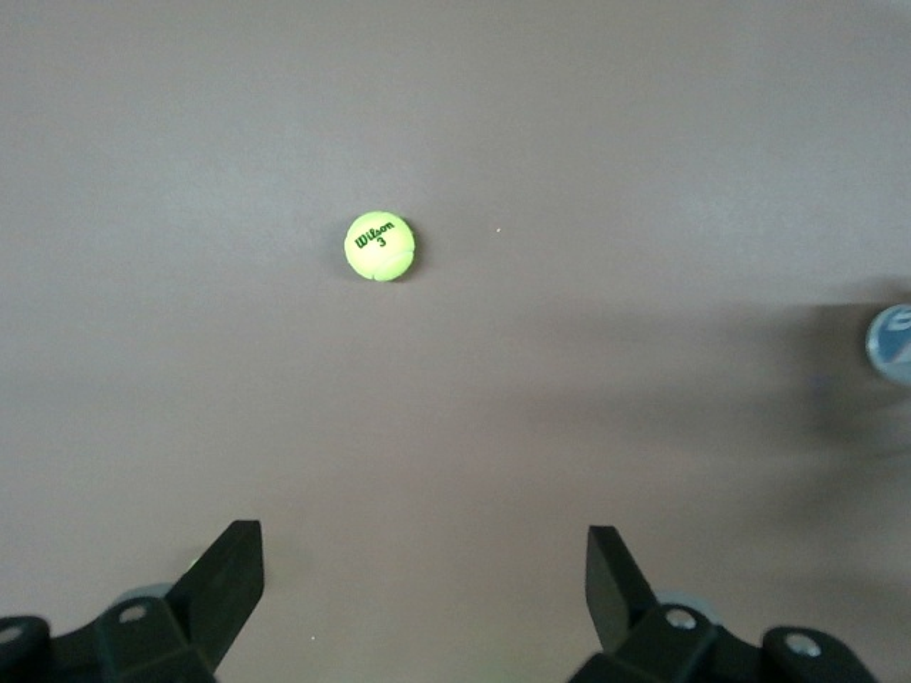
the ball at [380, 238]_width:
0.068 m
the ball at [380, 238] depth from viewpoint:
0.531 m
